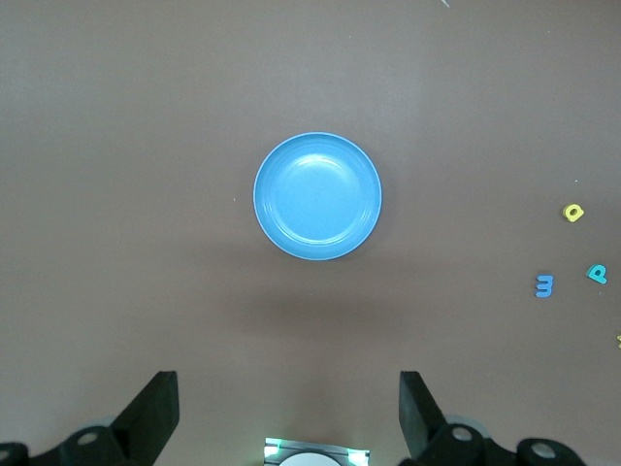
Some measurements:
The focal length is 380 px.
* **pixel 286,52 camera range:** 56.3 centimeters
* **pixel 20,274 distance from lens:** 65.4 centimeters
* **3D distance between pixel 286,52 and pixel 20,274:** 59.1 centimeters
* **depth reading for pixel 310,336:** 65.1 centimeters
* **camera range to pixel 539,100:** 56.1 centimeters
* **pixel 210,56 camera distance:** 56.9 centimeters
